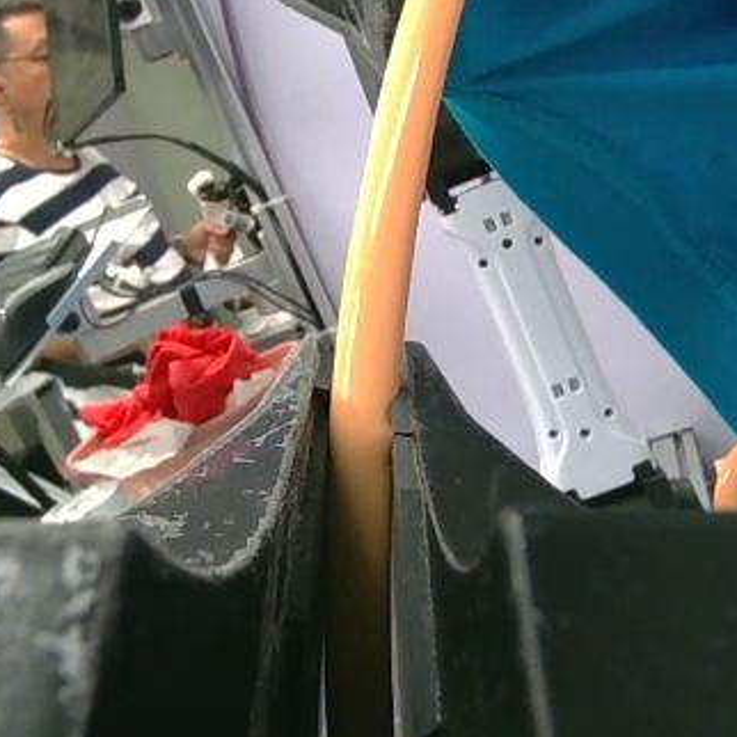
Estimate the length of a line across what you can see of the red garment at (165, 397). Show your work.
Actual span ≈ 16.8 cm
Edges: (121, 442), (231, 332)
Apparent span = √((231 - 121)² + (442 - 332)²) = 156 px
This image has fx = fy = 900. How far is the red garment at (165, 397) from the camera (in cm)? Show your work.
Depth = focal length × actual span / apparent span = 900 × 16.8 / 156 = 96.9 cm
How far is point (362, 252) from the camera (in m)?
0.120
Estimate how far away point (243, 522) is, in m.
0.078
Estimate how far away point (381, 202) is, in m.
0.122
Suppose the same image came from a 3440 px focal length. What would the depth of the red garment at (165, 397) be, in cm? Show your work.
Depth = focal length × actual span / apparent span = 3440 × 16.8 / 156 = 370.5 cm
